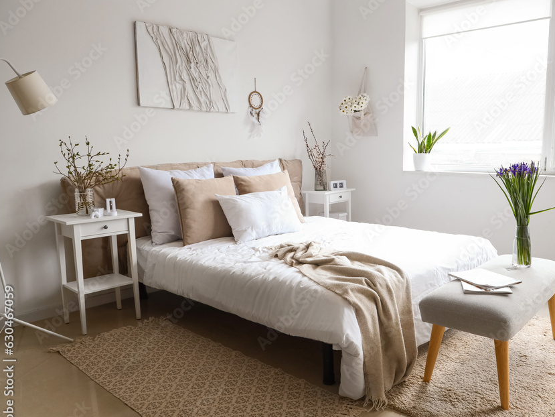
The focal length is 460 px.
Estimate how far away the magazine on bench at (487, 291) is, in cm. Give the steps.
Edge pixels: (461, 286), (512, 293)
Actual span ~ 23.5 cm
Apparent span = sqrt((512 - 461)**2 + (293 - 286)**2) = 51 px
Distance from the camera = focal length * actual span / apparent span = 460 * 23.5 / 51 = 212.0 cm
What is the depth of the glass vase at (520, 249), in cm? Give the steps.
Edge pixels: (521, 226), (521, 268)
Actual span ~ 22.4 cm
Apparent span = 268 - 226 = 42 px
Distance from the camera = focal length * actual span / apparent span = 460 * 22.4 / 42 = 245.3 cm
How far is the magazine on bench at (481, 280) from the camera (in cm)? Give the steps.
Edge pixels: (448, 274), (521, 281)
Actual span ~ 35.6 cm
Apparent span = sqrt((521 - 448)**2 + (281 - 274)**2) = 73 px
Distance from the camera = focal length * actual span / apparent span = 460 * 35.6 / 73 = 224.3 cm
